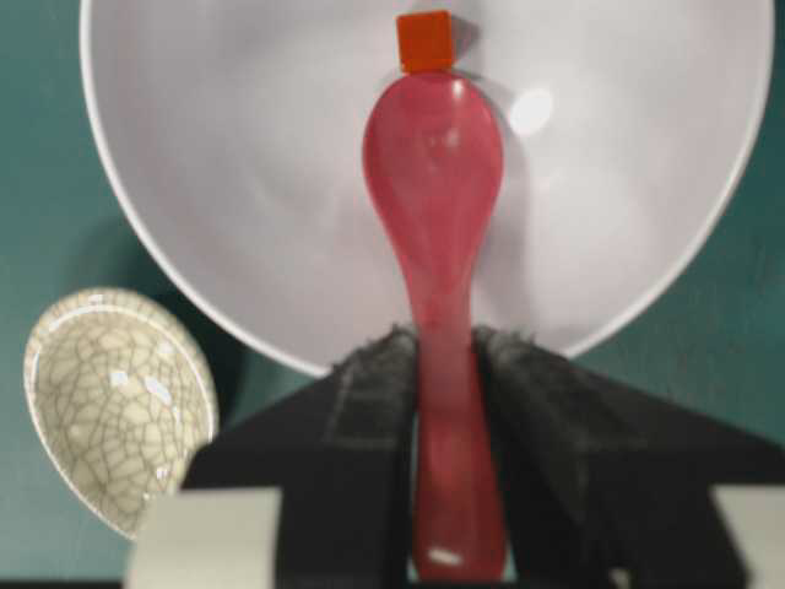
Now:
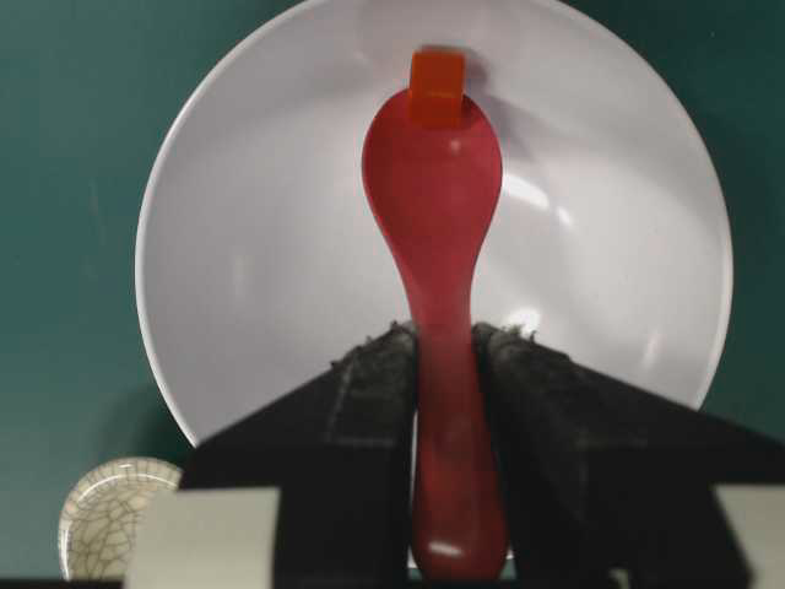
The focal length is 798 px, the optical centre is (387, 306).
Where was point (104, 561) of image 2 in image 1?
[76, 404]
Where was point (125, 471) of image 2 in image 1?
[92, 304]
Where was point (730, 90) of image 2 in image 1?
out of view
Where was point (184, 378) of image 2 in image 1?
[145, 182]
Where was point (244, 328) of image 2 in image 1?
[217, 136]
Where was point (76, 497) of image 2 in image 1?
[41, 332]
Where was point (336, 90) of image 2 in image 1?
out of view
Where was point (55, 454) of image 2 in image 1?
[21, 292]
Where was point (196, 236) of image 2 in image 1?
[156, 17]
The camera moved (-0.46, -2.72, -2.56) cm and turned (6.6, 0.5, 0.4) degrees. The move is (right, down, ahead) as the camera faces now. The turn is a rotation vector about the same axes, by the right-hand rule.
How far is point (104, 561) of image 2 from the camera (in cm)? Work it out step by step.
In image 1: (76, 404)
Lens distortion: small
Without the rotation = (76, 404) rotated by (-6.6, -0.5, -0.4) degrees = (62, 502)
Disparity in y = 502 − 561 = -59 px
Pixels from centre = 502 − 306 = 196 px
Depth = (focal length × move down − pixels from centre × move ahead) / disparity = (798 × (-2.72) − 196 × (-2.56)) / (-59) = (-2170.56 − (-501.76)) / (-59) = -1668.8 / (-59) = 28.3 cm
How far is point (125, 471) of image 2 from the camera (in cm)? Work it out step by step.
In image 1: (92, 304)
Lens distortion: small
Without the rotation = (92, 304) rotated by (-6.6, -0.5, -0.4) degrees = (82, 399)
Disparity in y = 399 − 471 = -72 px
Pixels from centre = 399 − 306 = 93 px
Depth = (focal length × move down − pixels from centre × move ahead) / disparity = (798 × (-2.72) − 93 × (-2.56)) / (-72) = (-2170.56 − (-238.08)) / (-72) = -1932.48 / (-72) = 26.8 cm
